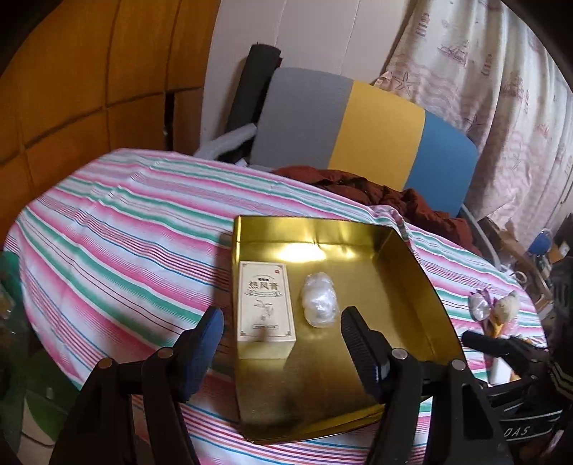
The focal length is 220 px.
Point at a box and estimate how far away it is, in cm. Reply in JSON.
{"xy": [265, 323], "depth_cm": 18.5}
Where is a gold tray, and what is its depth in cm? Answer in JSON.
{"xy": [311, 394], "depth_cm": 18.8}
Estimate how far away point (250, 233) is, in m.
0.324
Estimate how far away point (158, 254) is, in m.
0.285
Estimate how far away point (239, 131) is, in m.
0.839
